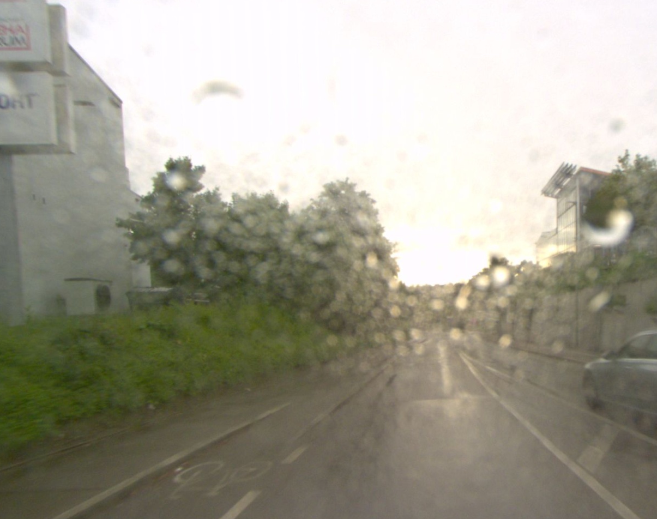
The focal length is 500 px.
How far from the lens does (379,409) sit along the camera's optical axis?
10.8m

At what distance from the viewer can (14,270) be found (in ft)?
35.6

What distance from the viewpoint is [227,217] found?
2264 centimetres

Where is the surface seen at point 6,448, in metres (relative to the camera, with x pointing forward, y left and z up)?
(6.30, 3.61, -2.23)

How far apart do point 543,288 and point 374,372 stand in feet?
82.3

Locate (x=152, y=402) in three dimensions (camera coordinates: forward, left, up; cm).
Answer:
(932, 302, -258)

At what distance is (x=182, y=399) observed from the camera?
1023 centimetres

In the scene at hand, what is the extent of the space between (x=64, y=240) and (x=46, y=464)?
57.8ft

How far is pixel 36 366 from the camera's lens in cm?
809

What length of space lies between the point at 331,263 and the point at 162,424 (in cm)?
2378

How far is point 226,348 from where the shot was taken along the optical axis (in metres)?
13.6

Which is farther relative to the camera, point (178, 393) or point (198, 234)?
point (198, 234)

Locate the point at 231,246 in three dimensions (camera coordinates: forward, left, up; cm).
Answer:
(2128, 360, 41)

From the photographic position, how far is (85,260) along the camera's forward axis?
24.3 m

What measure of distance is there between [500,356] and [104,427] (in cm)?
1913

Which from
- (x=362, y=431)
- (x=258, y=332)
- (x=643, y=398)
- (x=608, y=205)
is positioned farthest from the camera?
(x=608, y=205)

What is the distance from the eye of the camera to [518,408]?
8.94 meters

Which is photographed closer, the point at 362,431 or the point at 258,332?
the point at 362,431

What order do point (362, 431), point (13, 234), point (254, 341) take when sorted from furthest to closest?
point (254, 341) → point (13, 234) → point (362, 431)

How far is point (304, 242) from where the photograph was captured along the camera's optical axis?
92.0 feet

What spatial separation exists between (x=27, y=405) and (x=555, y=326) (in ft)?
105

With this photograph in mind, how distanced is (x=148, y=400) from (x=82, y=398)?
1210mm

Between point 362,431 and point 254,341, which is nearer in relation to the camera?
point 362,431
